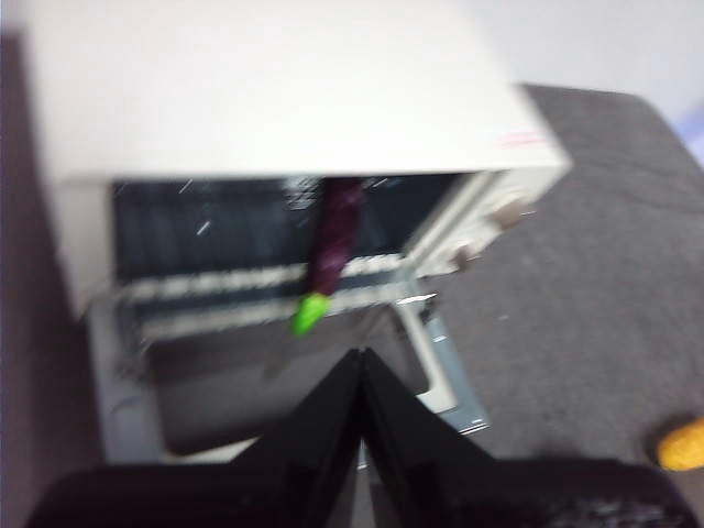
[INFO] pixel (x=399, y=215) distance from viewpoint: 19.4 inches.
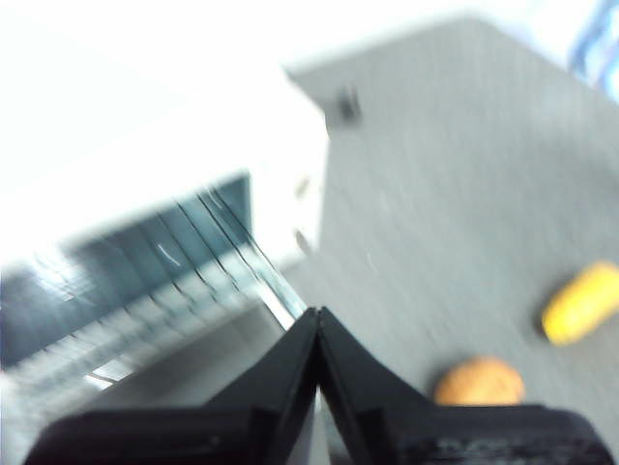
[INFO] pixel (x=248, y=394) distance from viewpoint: 3.2 inches.
